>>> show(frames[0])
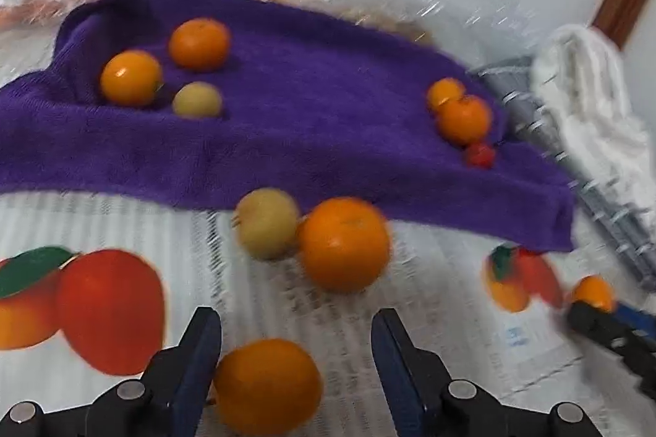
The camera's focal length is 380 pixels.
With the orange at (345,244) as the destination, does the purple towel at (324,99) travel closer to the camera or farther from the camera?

Closer.

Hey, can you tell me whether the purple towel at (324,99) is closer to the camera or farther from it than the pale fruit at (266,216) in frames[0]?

Farther.

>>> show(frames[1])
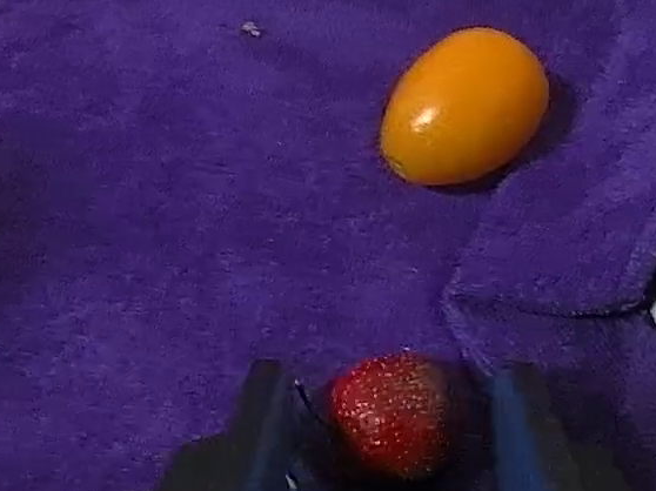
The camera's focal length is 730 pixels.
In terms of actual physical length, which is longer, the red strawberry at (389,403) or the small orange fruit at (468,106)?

The small orange fruit.

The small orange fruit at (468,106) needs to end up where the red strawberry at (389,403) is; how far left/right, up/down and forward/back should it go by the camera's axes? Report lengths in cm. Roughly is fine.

Left 2 cm, down 5 cm, back 4 cm.

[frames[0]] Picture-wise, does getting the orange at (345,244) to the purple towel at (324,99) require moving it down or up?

Up.

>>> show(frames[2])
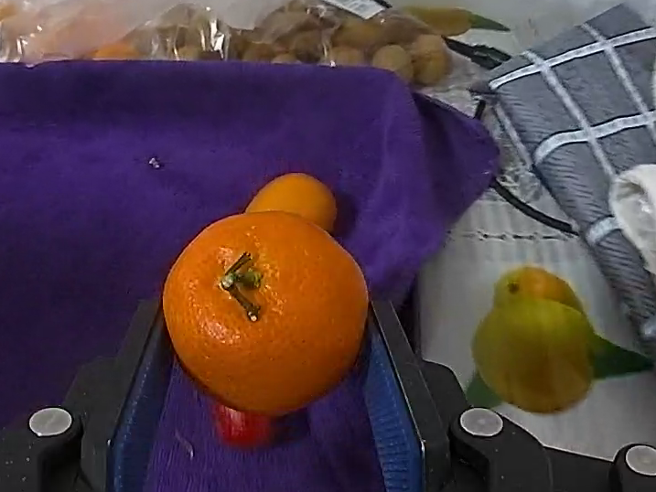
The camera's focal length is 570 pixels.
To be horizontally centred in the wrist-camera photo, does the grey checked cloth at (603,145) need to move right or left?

Left.

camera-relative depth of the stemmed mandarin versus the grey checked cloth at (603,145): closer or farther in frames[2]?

Closer.

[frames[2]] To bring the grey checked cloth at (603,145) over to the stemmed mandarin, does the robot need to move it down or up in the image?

Down.

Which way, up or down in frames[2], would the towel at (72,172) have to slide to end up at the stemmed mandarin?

Down.

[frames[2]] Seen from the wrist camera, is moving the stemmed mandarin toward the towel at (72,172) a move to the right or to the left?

Left.

